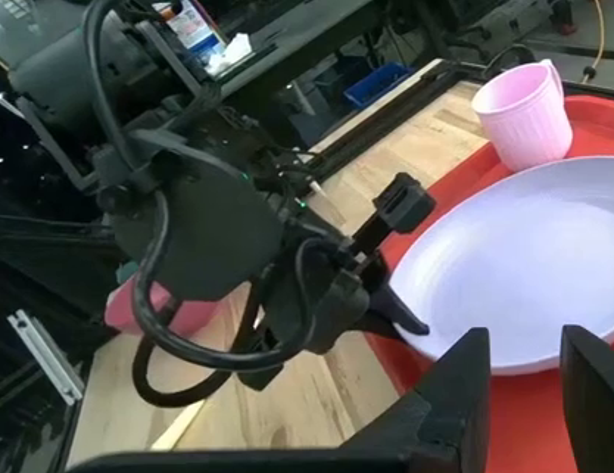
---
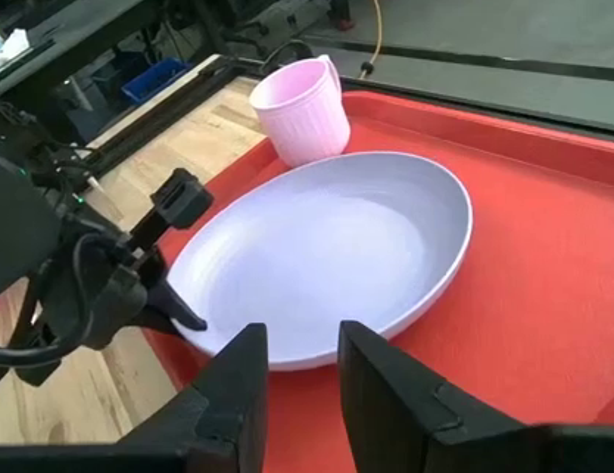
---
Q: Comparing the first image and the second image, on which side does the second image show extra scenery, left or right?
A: right
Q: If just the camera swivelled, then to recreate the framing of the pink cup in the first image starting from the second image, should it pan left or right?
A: left
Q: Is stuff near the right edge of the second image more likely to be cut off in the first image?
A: yes
